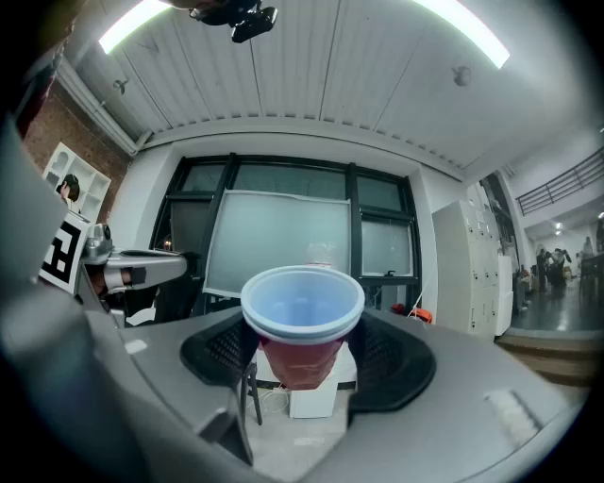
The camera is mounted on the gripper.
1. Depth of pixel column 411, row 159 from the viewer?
Maybe 5.3 feet.
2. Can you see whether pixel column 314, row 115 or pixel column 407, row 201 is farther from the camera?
I think pixel column 407, row 201.
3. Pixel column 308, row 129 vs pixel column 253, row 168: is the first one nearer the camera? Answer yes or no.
yes
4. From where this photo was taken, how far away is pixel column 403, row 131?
Roughly 4.6 feet.
